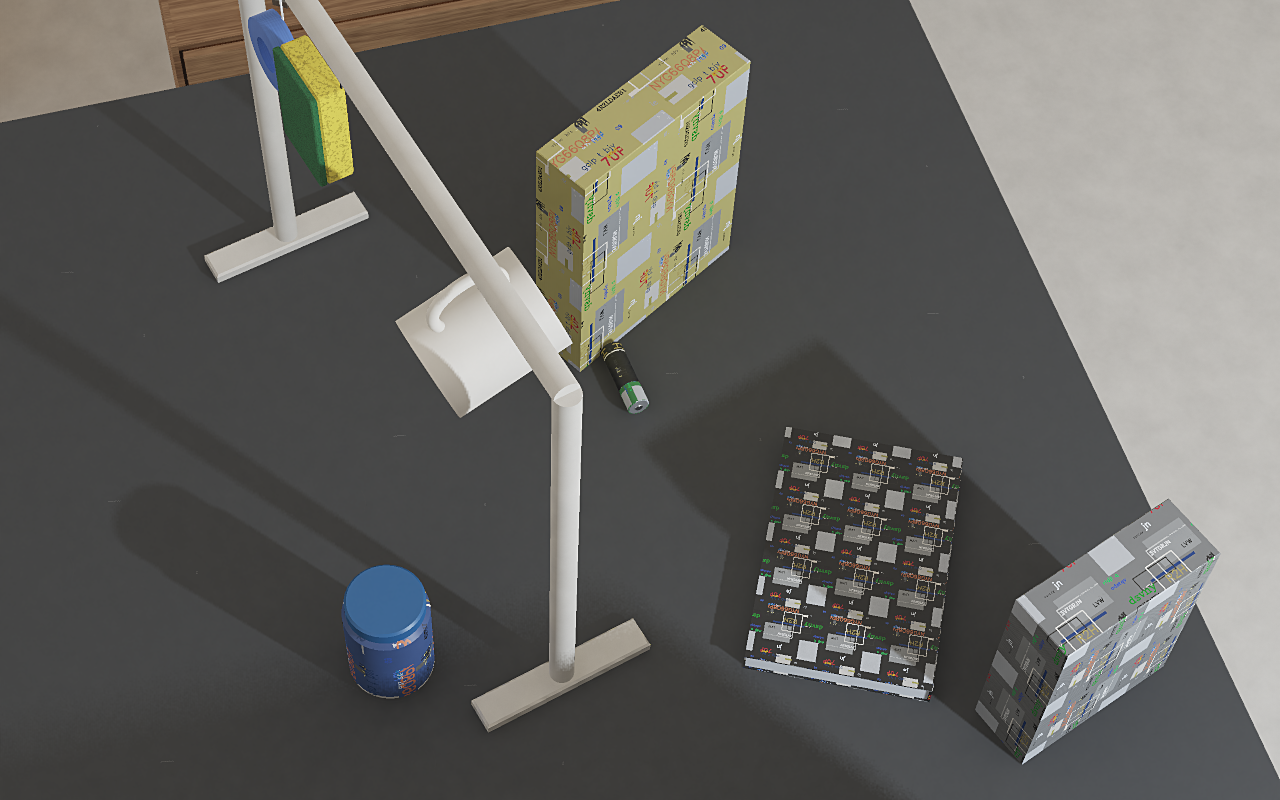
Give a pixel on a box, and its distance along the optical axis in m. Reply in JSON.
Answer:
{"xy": [640, 192], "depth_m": 2.030}

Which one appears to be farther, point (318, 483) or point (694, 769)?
point (318, 483)

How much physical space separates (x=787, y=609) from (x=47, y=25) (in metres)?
2.011

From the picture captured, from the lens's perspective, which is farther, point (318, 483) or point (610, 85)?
point (610, 85)

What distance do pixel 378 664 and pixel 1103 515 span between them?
0.675m

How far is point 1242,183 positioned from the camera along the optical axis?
349.2 cm

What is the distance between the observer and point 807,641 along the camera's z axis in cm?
201.1

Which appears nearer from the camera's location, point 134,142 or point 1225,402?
point 134,142

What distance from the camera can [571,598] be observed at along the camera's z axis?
6.123ft

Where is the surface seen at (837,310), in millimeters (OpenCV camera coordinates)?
(189, -86, 2228)

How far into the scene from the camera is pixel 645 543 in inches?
81.98

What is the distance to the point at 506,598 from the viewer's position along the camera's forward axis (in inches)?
80.59

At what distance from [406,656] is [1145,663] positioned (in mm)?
628

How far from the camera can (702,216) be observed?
216.4cm

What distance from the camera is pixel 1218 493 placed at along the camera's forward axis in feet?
10.484

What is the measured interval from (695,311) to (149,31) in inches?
64.86

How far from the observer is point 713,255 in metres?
2.243

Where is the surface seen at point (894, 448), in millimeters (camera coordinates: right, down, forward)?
(232, 44, 2121)
